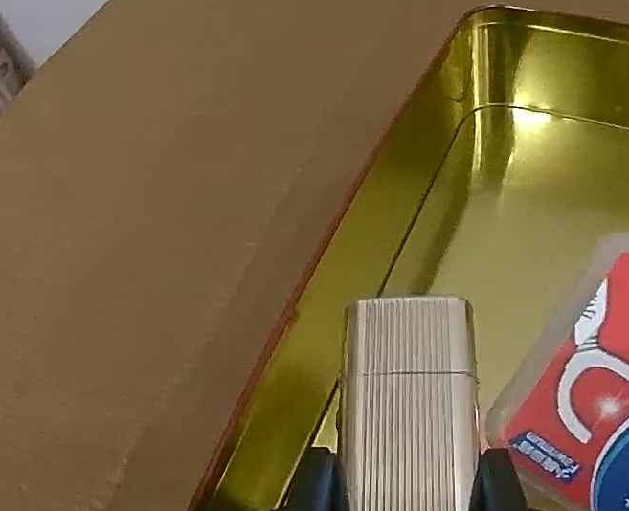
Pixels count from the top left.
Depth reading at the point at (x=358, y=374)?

roughly 11.5 centimetres

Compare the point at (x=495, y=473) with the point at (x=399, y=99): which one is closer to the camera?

the point at (x=495, y=473)

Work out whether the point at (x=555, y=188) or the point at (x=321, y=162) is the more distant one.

the point at (x=321, y=162)

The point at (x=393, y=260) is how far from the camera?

roughly 17.5 centimetres

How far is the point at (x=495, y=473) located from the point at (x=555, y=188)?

roughly 12.1 centimetres

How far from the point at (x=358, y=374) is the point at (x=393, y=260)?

roughly 6.5 centimetres

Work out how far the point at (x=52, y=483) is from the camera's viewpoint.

roughly 17.8 centimetres

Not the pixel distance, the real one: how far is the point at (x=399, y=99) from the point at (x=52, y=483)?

roughly 20.1 centimetres

